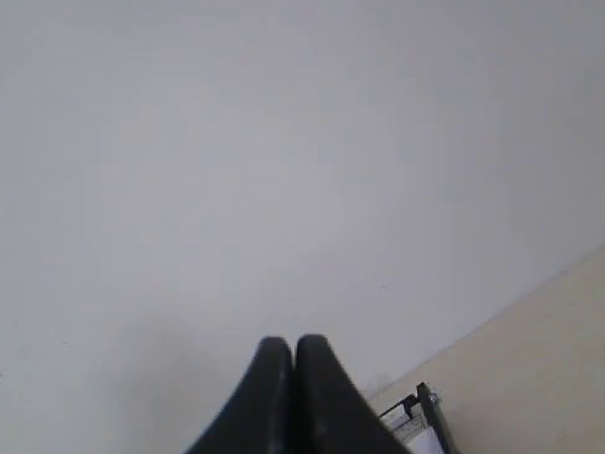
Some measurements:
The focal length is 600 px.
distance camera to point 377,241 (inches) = 22.0
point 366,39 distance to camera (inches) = 21.0
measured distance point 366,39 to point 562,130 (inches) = 7.7
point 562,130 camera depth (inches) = 21.7
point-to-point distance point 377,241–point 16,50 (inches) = 14.1
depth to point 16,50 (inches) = 20.5
